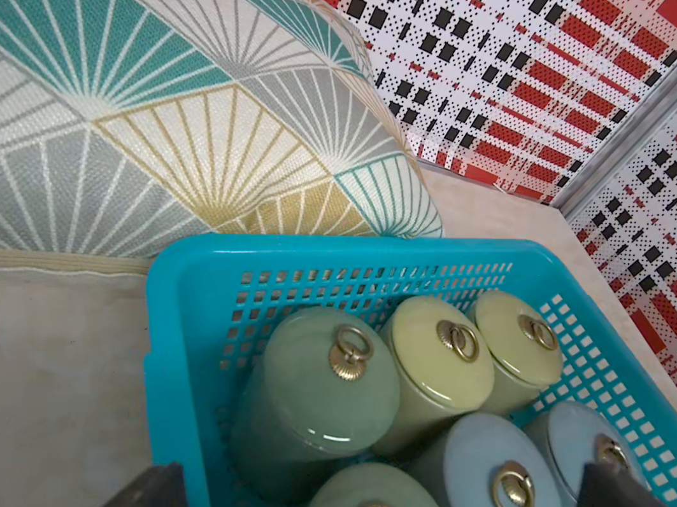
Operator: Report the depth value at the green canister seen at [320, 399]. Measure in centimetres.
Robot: Roughly 21.1 centimetres.
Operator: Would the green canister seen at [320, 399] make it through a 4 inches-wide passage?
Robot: Yes.
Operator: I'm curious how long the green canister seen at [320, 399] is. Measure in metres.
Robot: Roughly 0.110 metres.
